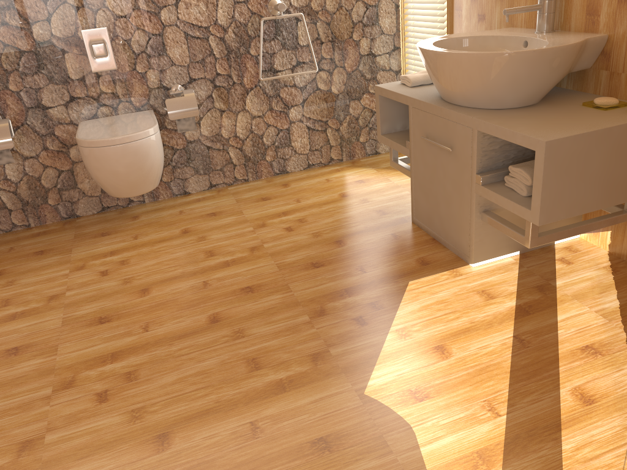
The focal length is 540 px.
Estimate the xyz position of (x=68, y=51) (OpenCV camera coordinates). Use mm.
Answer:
(-1180, -887, 2619)

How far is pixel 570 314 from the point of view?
173 centimetres

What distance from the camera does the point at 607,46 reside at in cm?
185

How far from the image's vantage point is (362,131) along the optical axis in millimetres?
3289

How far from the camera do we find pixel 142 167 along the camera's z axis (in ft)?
8.18

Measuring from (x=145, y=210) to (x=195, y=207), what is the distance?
29 cm

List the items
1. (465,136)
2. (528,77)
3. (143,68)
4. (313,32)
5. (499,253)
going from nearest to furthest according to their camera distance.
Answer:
(528,77) < (465,136) < (499,253) < (143,68) < (313,32)

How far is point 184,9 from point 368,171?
1.30 m

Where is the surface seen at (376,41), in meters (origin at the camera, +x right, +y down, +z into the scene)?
(0.36, -1.10, 3.11)

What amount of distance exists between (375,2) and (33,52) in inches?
70.1

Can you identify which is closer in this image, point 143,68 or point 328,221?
point 328,221

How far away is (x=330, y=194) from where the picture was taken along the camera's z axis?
289 centimetres

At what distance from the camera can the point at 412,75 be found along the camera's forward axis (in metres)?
2.41

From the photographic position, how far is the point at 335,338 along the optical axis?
68.9 inches

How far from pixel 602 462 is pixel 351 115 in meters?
2.38

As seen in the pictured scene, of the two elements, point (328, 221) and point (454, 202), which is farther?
point (328, 221)

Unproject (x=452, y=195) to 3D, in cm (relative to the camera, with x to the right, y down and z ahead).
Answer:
(53, -15, 208)

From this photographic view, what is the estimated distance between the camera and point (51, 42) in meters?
2.58

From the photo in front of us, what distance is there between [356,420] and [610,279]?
1084 millimetres

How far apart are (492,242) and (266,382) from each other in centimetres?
101

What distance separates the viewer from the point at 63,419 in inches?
60.5

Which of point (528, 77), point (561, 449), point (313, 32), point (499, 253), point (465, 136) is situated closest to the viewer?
point (561, 449)

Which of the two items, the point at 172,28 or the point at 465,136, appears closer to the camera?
the point at 465,136
